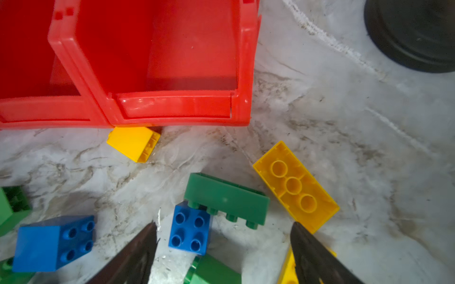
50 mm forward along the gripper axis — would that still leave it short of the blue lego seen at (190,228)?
no
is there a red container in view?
Yes, there's a red one at the top left.
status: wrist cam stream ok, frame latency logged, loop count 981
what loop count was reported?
981
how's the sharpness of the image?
a bit soft and grainy
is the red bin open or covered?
open, no lid
